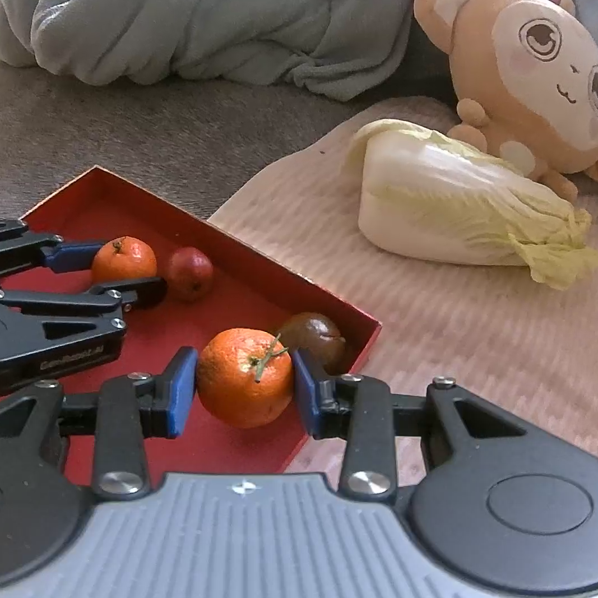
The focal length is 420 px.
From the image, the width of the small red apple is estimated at 3.0 cm.
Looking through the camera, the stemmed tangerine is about 13.0 cm away.
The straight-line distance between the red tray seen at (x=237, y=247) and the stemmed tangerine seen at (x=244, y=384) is 12.7 cm.
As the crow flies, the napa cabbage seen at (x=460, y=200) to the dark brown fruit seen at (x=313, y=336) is 12.5 cm.
